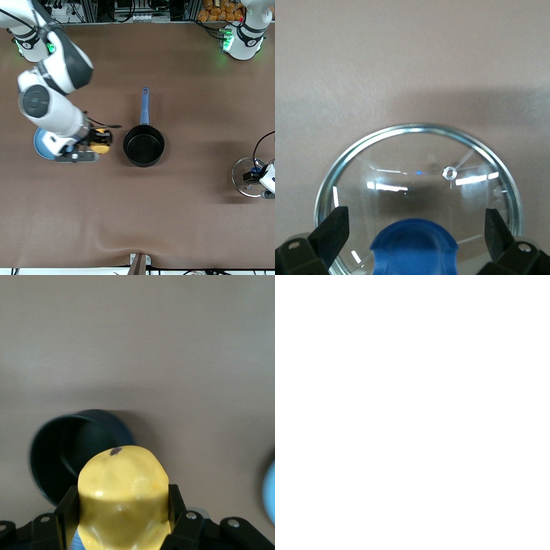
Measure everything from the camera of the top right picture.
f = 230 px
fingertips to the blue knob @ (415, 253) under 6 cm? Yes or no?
yes
